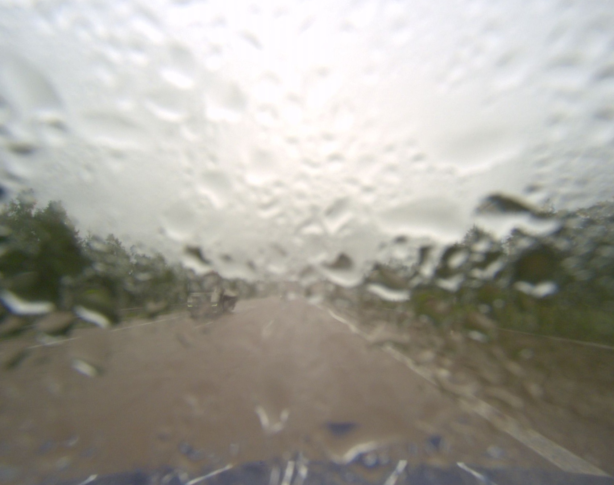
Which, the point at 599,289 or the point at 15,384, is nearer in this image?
the point at 15,384

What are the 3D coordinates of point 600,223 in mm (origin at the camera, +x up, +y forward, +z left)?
(2880, 65077, -53912)

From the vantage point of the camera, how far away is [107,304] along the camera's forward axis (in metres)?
41.7

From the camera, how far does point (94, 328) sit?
16.8 meters

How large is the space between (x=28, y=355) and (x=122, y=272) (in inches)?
1661

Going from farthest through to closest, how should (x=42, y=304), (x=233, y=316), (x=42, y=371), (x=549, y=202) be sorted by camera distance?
(x=549, y=202) > (x=42, y=304) > (x=233, y=316) > (x=42, y=371)

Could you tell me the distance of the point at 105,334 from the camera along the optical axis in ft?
46.7

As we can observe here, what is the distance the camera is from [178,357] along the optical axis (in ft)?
26.9

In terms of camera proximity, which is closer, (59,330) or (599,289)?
(59,330)

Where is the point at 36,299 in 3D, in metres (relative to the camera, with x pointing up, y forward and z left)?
(-5.87, 32.16, 28.01)

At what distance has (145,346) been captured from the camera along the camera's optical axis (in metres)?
10.5

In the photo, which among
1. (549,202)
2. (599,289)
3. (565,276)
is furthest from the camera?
(549,202)

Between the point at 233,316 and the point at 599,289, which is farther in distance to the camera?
the point at 599,289

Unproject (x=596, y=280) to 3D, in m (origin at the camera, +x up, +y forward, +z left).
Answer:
(-6.23, 52.37, -43.94)

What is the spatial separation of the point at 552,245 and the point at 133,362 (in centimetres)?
8249

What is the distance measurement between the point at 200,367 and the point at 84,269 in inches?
1695

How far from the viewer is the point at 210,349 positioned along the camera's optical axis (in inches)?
370

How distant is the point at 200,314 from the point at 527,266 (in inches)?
2938

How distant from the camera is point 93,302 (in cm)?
3956

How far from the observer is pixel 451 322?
26.0ft

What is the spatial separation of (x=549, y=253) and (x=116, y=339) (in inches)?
3424

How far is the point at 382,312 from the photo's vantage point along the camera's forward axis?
13380 millimetres

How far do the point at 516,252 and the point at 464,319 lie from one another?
87693 mm
